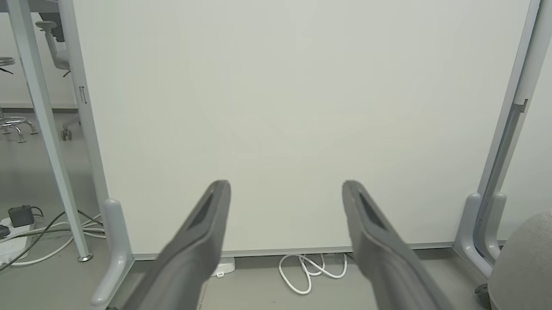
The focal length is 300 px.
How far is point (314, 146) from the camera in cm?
70.6

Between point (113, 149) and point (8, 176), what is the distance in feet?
4.14

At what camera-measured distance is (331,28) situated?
617mm

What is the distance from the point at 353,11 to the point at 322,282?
2.214 ft

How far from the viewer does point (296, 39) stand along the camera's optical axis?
0.62m

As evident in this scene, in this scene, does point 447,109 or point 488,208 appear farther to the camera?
point 488,208

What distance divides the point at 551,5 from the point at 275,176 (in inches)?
29.16

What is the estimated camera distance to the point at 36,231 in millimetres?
985

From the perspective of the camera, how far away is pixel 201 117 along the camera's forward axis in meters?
0.67

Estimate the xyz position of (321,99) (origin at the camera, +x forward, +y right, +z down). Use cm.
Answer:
(66.7, 10.4, -12.6)

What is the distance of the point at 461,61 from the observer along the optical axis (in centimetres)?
64.7

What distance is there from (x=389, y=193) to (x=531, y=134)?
0.40m

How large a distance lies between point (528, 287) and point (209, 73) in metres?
0.74

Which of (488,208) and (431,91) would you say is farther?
(488,208)

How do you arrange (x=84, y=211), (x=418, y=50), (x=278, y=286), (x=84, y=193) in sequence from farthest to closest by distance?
(x=84, y=193) > (x=84, y=211) > (x=278, y=286) > (x=418, y=50)

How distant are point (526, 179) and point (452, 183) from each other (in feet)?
0.74

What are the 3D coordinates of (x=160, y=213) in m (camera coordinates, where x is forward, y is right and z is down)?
(0.755, -0.291, 0.149)

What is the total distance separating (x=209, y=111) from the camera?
2.196 ft

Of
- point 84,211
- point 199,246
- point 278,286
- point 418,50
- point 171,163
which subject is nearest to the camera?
point 199,246

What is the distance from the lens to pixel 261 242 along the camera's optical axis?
2.617 feet

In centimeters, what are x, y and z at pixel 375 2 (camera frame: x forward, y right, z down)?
(60.1, 20.5, -31.5)

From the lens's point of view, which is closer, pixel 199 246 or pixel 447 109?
pixel 199 246

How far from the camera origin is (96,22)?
602mm
